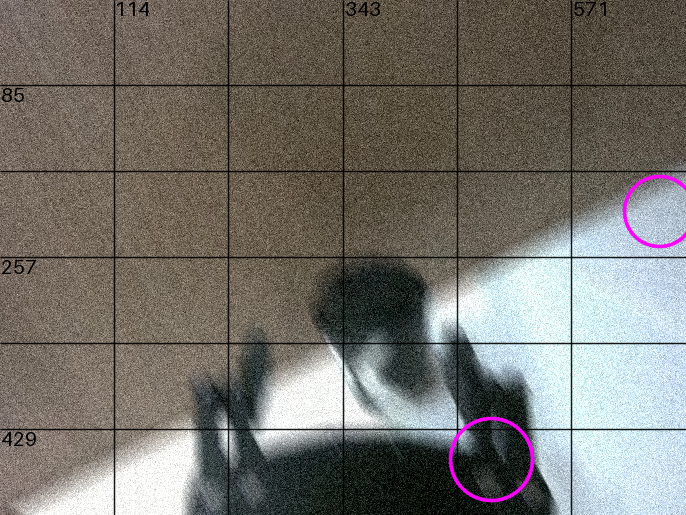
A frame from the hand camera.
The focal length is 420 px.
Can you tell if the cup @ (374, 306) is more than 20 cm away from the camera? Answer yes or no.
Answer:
yes
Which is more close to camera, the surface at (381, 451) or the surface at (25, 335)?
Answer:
surface at (381, 451)
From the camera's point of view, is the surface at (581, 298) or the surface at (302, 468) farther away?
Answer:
surface at (581, 298)
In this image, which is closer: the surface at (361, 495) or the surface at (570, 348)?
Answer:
surface at (361, 495)
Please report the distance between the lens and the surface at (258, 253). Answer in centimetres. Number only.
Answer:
37.5
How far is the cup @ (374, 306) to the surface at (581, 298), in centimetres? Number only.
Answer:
24.3
